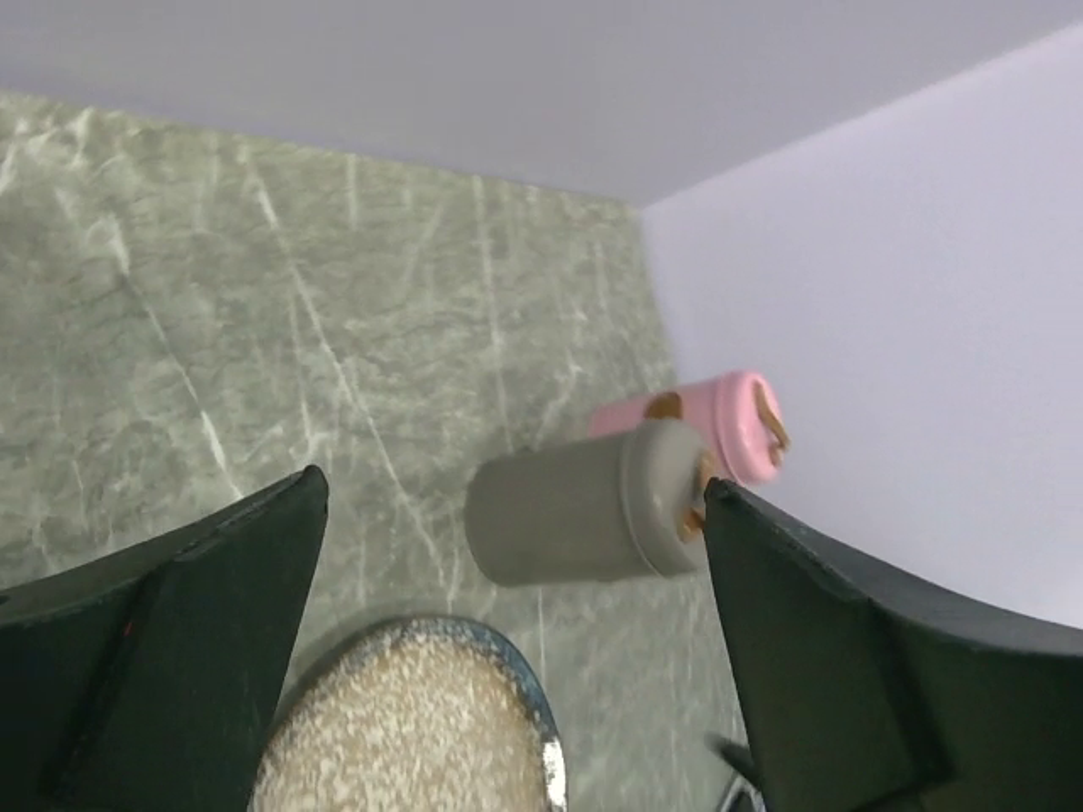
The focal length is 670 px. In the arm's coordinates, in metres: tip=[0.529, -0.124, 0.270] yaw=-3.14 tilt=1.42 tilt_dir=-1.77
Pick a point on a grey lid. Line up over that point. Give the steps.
Grey lid: pixel (664, 449)
Going straight down, the gripper lands at: (77, 593)
Offset right in the picture ≈ 0.256 m
Offset up in the picture ≈ 0.115 m
Picture right, in the arm's axes = (cos(yaw), sin(yaw)) = (cos(-3.14), sin(-3.14)) = (-1.000, -0.002)
Picture up, in the arm's axes = (-sin(yaw), cos(yaw)) = (0.002, -1.000)
Move = offset right × picture right + offset up × picture up = 0.256 × (-1.000, -0.002) + 0.115 × (0.002, -1.000) = (-0.256, -0.116) m
Target = tip + move = (0.529, -0.124) + (-0.256, -0.116) = (0.273, -0.240) m
Distance to move = √((-0.256)² + (-0.116)²) = 0.281 m
Lined up to begin with (within 0.02 m)? 0.281 ≥ 0.02, so no
